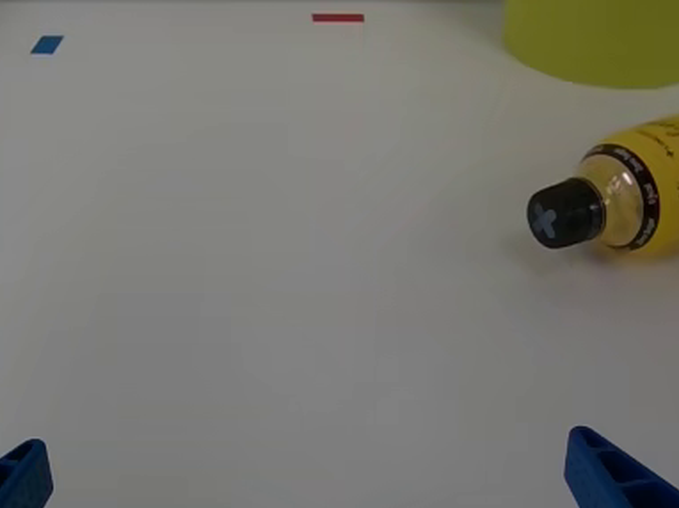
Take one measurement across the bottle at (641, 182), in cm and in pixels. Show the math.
Physical size ≈ 6.3 cm
Opposite edges: (627, 130), (662, 253)
Apparent size = √((662 − 627)² + (253 − 130)²) = 128 px
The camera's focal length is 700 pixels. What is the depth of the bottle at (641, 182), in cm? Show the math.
Depth = focal length × physical size / apparent size = 700 × 6.3 / 128 = 34.5 cm
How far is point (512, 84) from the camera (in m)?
0.516
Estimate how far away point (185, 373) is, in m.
0.300
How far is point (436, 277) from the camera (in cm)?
34.8
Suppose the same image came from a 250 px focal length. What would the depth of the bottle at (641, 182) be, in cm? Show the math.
Depth = focal length × physical size / apparent size = 250 × 6.3 / 128 = 12.3 cm
